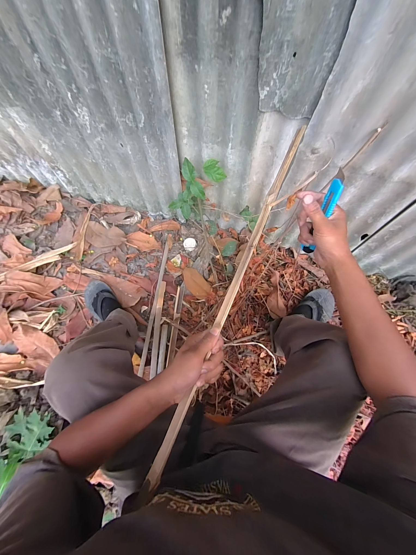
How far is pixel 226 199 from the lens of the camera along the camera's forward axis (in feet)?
2.687

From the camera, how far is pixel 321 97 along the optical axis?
1.522 feet

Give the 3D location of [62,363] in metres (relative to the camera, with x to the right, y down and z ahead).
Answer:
(-0.266, 0.158, 0.383)

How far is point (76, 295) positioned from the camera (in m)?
0.885

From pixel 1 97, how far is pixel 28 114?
81 millimetres

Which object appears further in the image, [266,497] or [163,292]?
[163,292]

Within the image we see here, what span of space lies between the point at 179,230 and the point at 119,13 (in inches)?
24.69

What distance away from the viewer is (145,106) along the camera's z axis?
554 mm

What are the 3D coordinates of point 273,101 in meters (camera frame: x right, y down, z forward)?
(0.155, -0.418, 0.498)

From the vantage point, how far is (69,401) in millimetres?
369

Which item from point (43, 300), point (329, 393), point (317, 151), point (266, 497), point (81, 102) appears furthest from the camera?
point (43, 300)

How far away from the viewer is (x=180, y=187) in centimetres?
77.3

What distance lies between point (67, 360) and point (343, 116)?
77.6cm

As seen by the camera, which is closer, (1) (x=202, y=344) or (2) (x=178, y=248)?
(1) (x=202, y=344)

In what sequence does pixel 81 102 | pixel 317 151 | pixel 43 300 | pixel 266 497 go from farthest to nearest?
pixel 43 300 > pixel 81 102 > pixel 317 151 > pixel 266 497

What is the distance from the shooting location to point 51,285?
895 mm

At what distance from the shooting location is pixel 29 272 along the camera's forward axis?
90.0 centimetres

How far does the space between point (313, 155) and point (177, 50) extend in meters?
0.402

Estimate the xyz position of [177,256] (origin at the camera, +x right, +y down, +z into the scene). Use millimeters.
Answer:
(-136, -95, 925)

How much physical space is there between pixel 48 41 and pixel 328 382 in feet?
3.088

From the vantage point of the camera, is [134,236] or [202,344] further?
[134,236]

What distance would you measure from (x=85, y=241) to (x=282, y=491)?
1.031 meters

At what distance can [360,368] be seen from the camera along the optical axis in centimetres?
34.2
